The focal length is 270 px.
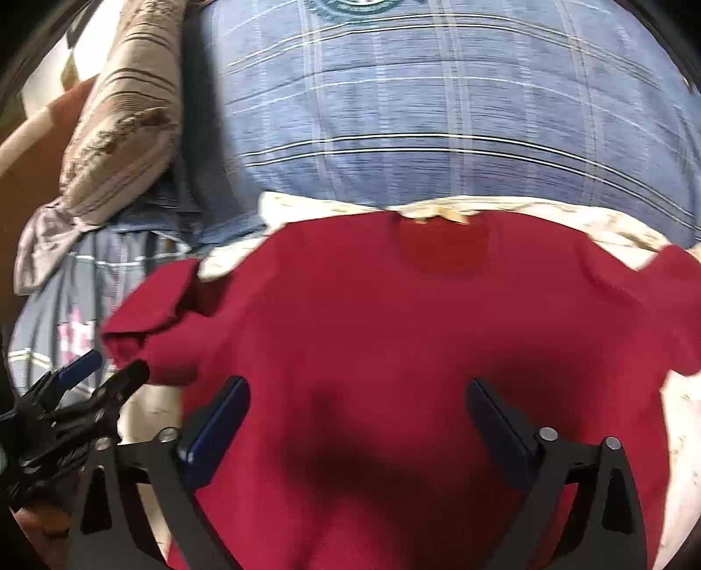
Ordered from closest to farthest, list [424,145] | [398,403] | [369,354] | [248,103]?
[398,403]
[369,354]
[424,145]
[248,103]

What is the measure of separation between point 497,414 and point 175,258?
46.7 centimetres

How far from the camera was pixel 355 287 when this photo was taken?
201 millimetres

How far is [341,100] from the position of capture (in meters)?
0.239

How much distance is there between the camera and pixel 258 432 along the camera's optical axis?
0.459 feet

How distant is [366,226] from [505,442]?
8.78 inches

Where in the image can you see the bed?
(684, 421)

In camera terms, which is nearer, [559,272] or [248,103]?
[559,272]

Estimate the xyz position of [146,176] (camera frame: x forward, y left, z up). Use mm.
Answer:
(265, 290, 169)

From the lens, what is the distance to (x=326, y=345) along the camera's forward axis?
0.172 metres

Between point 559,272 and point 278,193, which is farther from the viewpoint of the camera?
point 278,193

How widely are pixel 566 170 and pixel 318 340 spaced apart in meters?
0.289

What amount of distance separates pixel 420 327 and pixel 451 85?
0.787 feet

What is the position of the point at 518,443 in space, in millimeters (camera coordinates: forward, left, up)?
(63, -51, -45)

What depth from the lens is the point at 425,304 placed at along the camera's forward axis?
17.9 centimetres

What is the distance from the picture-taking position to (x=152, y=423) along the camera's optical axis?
167 millimetres

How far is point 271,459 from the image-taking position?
0.129 meters

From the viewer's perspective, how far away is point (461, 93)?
19.5 cm
